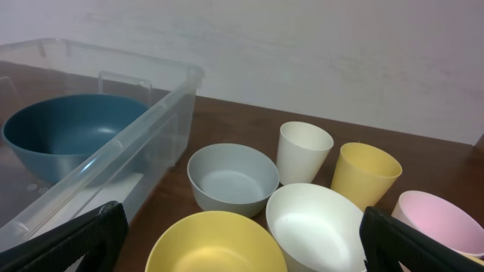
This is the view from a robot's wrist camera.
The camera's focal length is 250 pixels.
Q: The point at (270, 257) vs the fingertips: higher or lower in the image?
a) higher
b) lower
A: b
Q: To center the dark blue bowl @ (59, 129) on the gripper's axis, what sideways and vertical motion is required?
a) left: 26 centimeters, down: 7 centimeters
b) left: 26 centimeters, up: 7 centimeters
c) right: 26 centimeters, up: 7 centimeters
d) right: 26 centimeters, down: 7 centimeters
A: a
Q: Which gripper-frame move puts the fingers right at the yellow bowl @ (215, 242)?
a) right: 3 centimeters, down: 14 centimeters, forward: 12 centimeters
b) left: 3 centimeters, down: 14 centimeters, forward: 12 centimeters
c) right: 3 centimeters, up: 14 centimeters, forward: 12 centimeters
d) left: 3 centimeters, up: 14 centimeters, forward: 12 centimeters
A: b
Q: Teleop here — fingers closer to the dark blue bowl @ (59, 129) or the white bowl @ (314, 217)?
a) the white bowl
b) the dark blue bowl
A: a
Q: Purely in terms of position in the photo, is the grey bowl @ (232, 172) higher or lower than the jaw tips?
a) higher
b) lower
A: a
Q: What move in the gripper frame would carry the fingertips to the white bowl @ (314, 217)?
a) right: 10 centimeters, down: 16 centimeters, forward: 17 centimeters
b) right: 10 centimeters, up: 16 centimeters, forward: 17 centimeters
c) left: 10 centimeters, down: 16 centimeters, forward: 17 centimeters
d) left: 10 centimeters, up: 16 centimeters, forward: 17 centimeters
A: a
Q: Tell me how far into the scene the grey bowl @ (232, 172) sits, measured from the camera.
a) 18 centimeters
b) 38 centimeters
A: b
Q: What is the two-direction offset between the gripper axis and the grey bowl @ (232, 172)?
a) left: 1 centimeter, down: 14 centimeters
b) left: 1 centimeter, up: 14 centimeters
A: a
